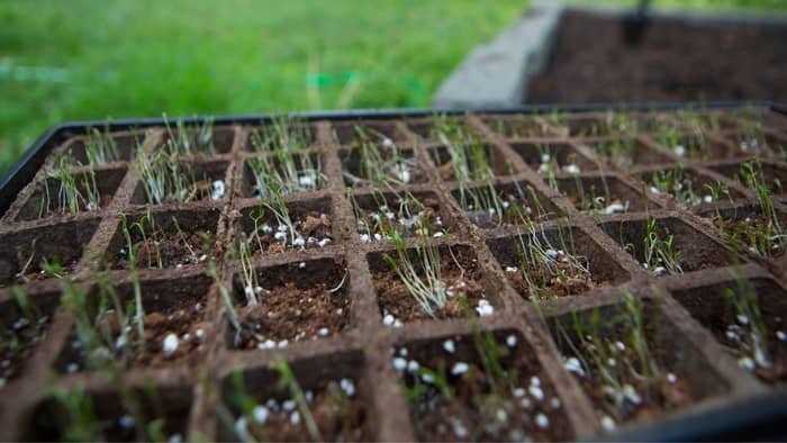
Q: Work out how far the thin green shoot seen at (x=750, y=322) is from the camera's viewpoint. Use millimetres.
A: around 194 millimetres
